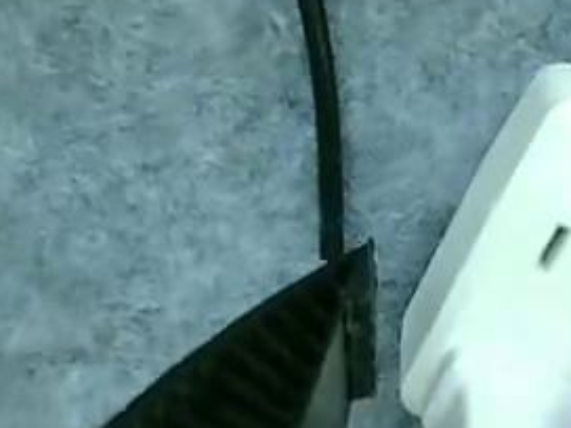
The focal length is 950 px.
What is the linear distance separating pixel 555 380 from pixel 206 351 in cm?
4.4

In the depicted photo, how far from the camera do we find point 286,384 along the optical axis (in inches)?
4.19

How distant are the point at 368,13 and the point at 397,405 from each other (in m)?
0.06

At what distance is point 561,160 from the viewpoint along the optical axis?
11.0 centimetres

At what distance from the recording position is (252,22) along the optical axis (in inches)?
5.07

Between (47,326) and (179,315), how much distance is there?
0.02 m

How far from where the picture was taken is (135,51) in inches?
5.23

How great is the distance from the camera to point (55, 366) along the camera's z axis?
0.15 m

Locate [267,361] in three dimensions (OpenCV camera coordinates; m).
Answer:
(-0.002, 0.016, 0.109)

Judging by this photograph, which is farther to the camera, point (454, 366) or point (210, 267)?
point (210, 267)

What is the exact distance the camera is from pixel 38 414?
0.16 m

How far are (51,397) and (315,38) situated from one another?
7.1cm

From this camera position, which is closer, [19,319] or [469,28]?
[469,28]

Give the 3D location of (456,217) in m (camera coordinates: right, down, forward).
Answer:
(0.024, 0.001, 0.131)

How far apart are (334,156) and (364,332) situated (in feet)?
0.08

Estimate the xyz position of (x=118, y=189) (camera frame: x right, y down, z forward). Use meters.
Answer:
(-0.024, -0.004, 0.141)

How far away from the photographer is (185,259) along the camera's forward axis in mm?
144

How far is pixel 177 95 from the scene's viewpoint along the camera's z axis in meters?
0.13

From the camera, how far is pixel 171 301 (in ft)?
0.48

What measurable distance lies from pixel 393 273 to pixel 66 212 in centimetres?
4.8
